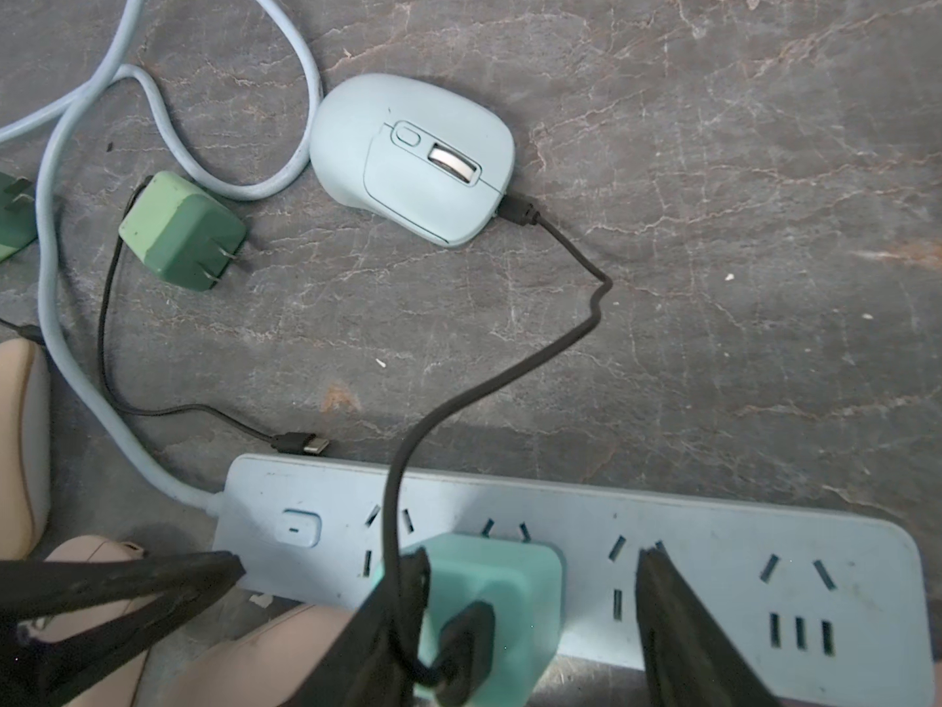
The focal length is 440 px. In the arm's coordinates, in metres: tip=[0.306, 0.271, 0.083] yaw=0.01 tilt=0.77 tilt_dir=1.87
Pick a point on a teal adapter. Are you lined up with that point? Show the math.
Teal adapter: pixel (528, 597)
Going straight down, the gripper lands at: (545, 560)
Gap right in the image ≈ -0.002 m
Gap up in the image ≈ -0.006 m
Image right, in the arm's axes = (cos(yaw), sin(yaw)) = (cos(0.01), sin(0.01)) = (1.000, 0.010)
Image up, in the arm's axes = (-sin(yaw), cos(yaw)) = (-0.010, 1.000)
Move = gap right × image right + gap up × image up = -0.002 × (1.000, 0.010) + (-0.006) × (-0.010, 1.000) = (-0.002, -0.006) m
New position = tip + move = (0.306, 0.271) + (-0.002, -0.006) = (0.304, 0.265) m
Distance to move = √((-0.002)² + (-0.006)²) = 0.006 m
Lined up (within 0.02 m)? 0.006 < 0.02, so yes
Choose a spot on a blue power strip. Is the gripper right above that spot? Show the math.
Blue power strip: pixel (730, 544)
Going straight down, the gripper lands at: (545, 560)
Gap right in the image ≈ 0.047 m
Gap up in the image ≈ 0.000 m
Image right, in the arm's axes = (cos(yaw), sin(yaw)) = (cos(0.01), sin(0.01)) = (1.000, 0.010)
Image up, in the arm's axes = (-sin(yaw), cos(yaw)) = (-0.010, 1.000)
Move = gap right × image right + gap up × image up = 0.047 × (1.000, 0.010) + 0.000 × (-0.010, 1.000) = (0.047, 0.000) m
New position = tip + move = (0.306, 0.271) + (0.047, 0.000) = (0.353, 0.271) m
Distance to move = √(0.047² + 0.000²) = 0.047 m
Lined up (within 0.02 m)? 0.047 ≥ 0.02, so no
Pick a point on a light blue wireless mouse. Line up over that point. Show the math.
Light blue wireless mouse: pixel (412, 155)
Going straight down, the gripper lands at: (545, 560)
Gap right in the image ≈ -0.061 m
Gap up in the image ≈ 0.130 m
Image right, in the arm's axes = (cos(yaw), sin(yaw)) = (cos(0.01), sin(0.01)) = (1.000, 0.010)
Image up, in the arm's axes = (-sin(yaw), cos(yaw)) = (-0.010, 1.000)
Move = gap right × image right + gap up × image up = -0.061 × (1.000, 0.010) + 0.130 × (-0.010, 1.000) = (-0.062, 0.129) m
New position = tip + move = (0.306, 0.271) + (-0.062, 0.129) = (0.244, 0.400) m
Distance to move = √((-0.062)² + 0.129²) = 0.143 m
Lined up already (within 0.02 m)? 0.143 ≥ 0.02, so no
